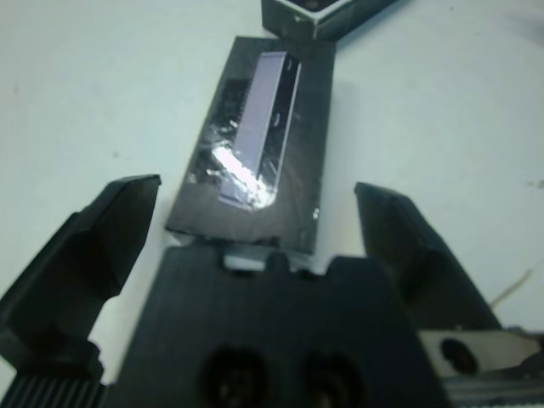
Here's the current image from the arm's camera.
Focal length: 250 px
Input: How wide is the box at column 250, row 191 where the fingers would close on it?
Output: approximately 5.2 centimetres
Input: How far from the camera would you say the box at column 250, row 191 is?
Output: approximately 9.4 centimetres
